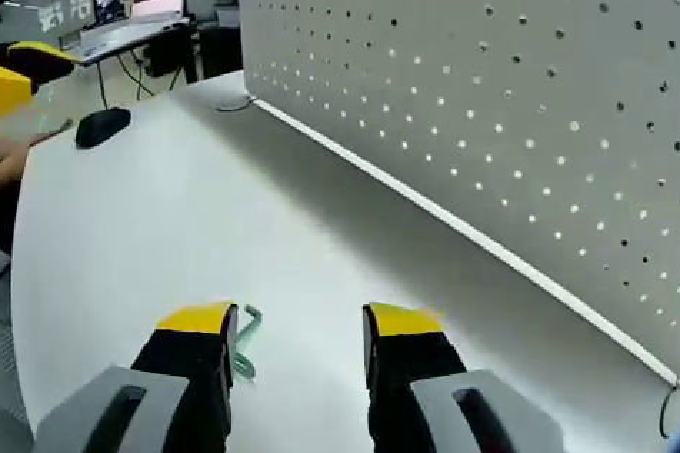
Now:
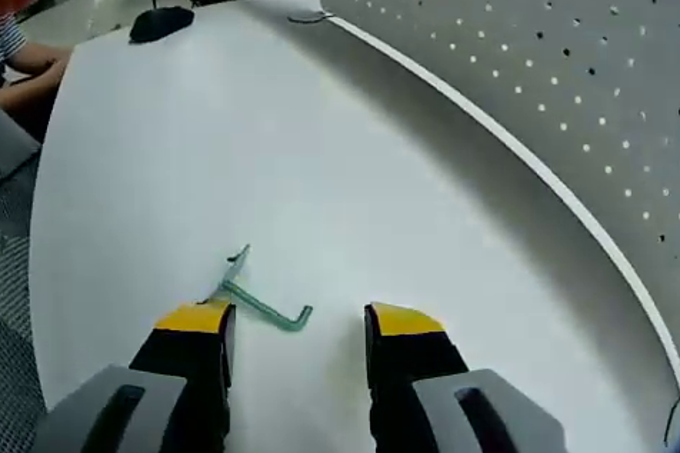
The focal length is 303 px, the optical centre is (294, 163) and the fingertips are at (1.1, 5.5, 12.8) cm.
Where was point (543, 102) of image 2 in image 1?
[455, 166]
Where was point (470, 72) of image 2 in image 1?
[383, 146]
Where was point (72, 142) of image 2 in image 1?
[37, 244]
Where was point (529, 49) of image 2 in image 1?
[433, 115]
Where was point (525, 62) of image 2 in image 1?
[430, 130]
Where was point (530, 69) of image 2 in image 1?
[437, 136]
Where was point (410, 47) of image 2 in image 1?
[332, 128]
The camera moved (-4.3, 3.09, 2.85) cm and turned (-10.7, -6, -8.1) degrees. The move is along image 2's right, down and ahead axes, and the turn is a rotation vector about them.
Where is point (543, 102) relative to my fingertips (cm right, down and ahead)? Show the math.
Same point in image 1: (455, 166)
Lens distortion: too large to triangulate
Estimated depth ≈ 17.4 cm
Right of the camera ≈ 19.5 cm
Down from the camera ≈ -4.8 cm
From the fingertips = (right, down, depth) − fingertips = (19.5, -4.8, 17.4) − (1.1, 5.5, 12.8) = (18.4, -10.3, 4.6) cm
Between the fingers? no
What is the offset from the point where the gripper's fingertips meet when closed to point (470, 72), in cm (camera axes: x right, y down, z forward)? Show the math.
Same point in image 1: (383, 146)
Lens distortion: too large to triangulate
Estimated depth ≈ 23.4 cm
Right of the camera ≈ 16.1 cm
Down from the camera ≈ -8.3 cm
From the fingertips = (right, down, depth) − fingertips = (16.1, -8.3, 23.4) − (1.1, 5.5, 12.8) = (15.0, -13.8, 10.6) cm
Between the fingers? no
